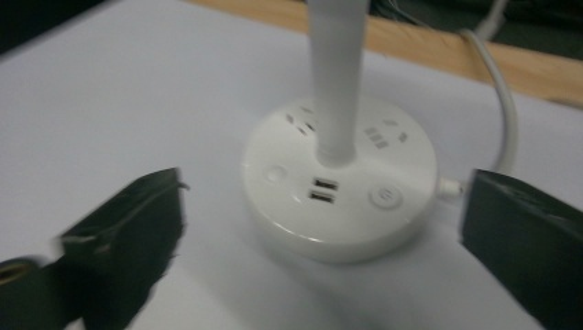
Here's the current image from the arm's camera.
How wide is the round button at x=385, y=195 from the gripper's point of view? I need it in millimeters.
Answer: The round button at x=385, y=195: about 16 mm.
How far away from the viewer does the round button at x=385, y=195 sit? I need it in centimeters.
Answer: 15.8 cm.
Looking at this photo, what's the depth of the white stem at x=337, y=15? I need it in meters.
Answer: It's 0.108 m away.
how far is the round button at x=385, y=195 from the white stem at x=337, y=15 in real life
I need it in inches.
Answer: Around 3.6 in, point to point.
